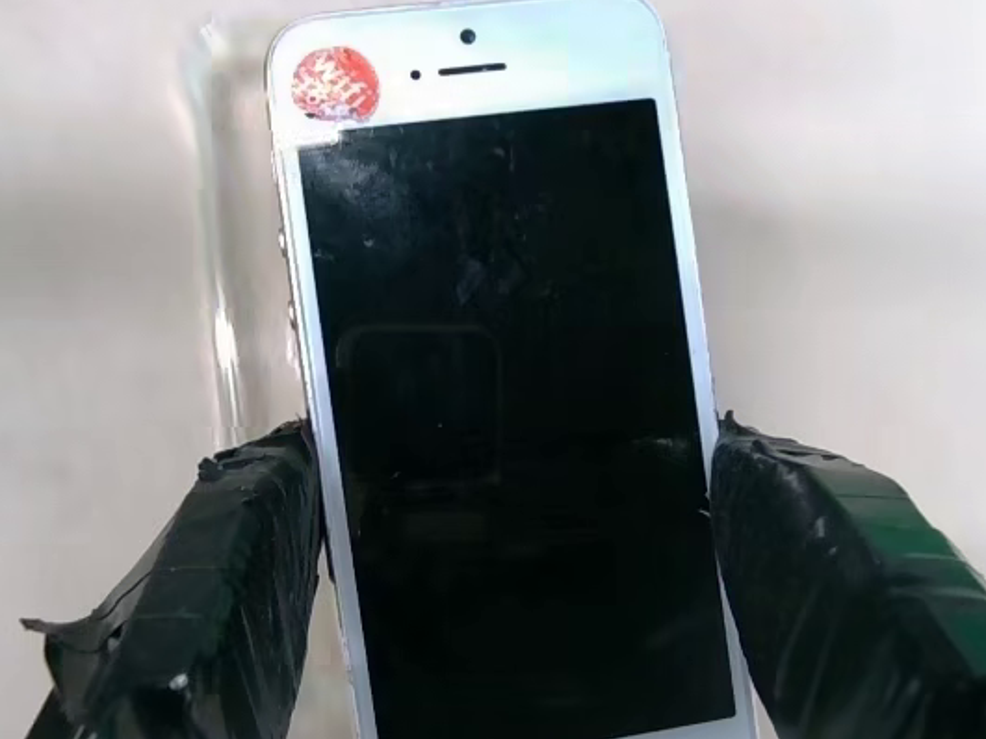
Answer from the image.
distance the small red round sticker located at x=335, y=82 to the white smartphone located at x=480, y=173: 2.3 cm
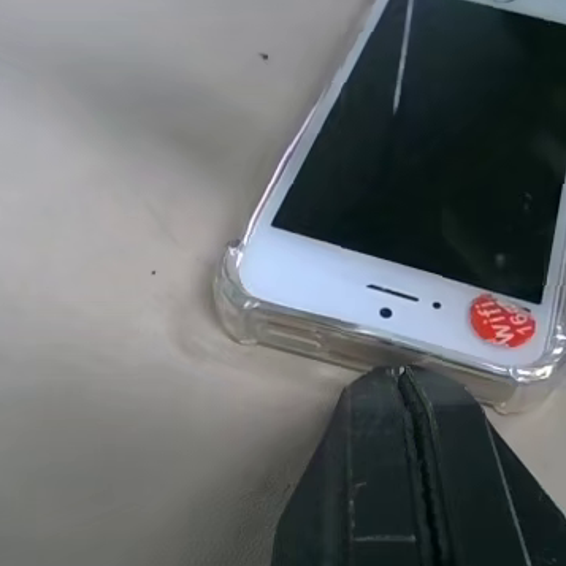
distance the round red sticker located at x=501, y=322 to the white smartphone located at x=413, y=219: 2.7 cm
